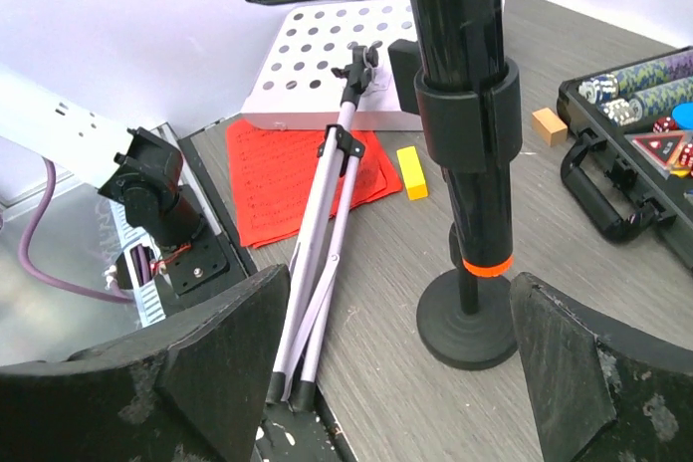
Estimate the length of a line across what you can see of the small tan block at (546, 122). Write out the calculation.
True size ≈ 5.6 cm
Edges: (536, 111), (563, 142)
Apparent size = √((563 − 536)² + (142 − 111)²) = 41 px
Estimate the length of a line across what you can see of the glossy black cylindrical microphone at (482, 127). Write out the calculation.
True size ≈ 4.3 cm
Edges: (426, 132), (519, 125)
Apparent size = √((519 − 426)² + (132 − 125)²) = 93 px
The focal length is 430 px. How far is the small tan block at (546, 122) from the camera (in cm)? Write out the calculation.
Distance = focal length × true size / apparent size = 430 × 5.6 / 41 = 58.7 cm
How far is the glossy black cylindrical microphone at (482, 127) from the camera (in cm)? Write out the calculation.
Distance = focal length × true size / apparent size = 430 × 4.3 / 93 = 19.9 cm
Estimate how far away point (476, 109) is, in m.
0.19
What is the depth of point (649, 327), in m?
0.40
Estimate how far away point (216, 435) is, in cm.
9.1
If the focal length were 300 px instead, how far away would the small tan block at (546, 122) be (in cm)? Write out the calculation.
Distance = focal length × true size / apparent size = 300 × 5.6 / 41 = 41.0 cm
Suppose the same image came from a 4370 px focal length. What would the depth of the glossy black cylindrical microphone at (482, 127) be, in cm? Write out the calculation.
Distance = focal length × true size / apparent size = 4370 × 4.3 / 93 = 202.1 cm
